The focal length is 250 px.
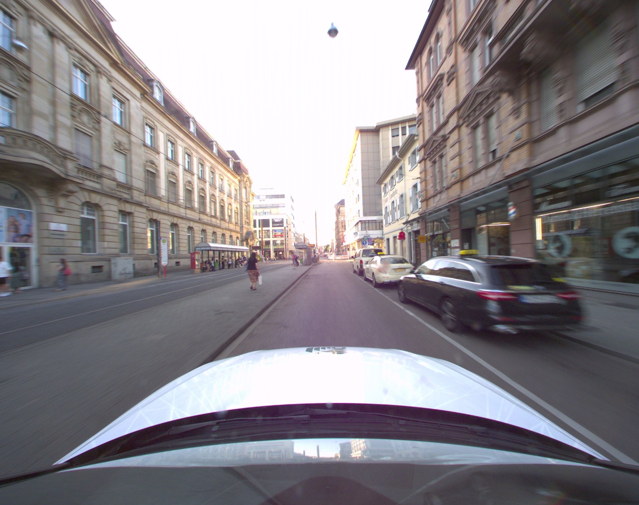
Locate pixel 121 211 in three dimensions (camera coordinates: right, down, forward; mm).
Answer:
(-15976, -3264, 20192)

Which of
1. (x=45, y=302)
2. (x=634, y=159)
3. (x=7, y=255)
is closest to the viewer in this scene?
(x=634, y=159)

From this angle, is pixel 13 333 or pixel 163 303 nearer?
pixel 13 333

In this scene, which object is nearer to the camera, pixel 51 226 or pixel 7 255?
pixel 7 255

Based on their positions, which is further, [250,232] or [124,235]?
[250,232]

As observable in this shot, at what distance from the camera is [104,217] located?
18.2m

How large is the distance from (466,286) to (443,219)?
11.4 m

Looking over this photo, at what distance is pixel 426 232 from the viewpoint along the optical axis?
1700 centimetres

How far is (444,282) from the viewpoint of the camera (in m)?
5.12

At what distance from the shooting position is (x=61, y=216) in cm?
1521

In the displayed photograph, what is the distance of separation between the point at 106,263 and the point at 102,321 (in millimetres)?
15364

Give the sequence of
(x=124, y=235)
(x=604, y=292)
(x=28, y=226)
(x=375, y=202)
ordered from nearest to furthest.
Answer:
(x=604, y=292) → (x=28, y=226) → (x=124, y=235) → (x=375, y=202)

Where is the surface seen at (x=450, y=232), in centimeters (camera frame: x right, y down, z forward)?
(730, -109, 1356)

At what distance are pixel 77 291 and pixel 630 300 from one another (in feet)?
63.7

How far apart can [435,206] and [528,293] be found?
1018cm

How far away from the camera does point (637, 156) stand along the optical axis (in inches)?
212

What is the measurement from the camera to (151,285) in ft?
47.6

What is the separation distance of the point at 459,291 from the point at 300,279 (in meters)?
11.7

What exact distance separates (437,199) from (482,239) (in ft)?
17.6

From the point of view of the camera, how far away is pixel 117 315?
6685mm

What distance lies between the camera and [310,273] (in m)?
20.2

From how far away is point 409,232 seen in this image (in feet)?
70.3

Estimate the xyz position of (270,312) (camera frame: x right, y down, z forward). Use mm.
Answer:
(-1338, 1611, 6783)
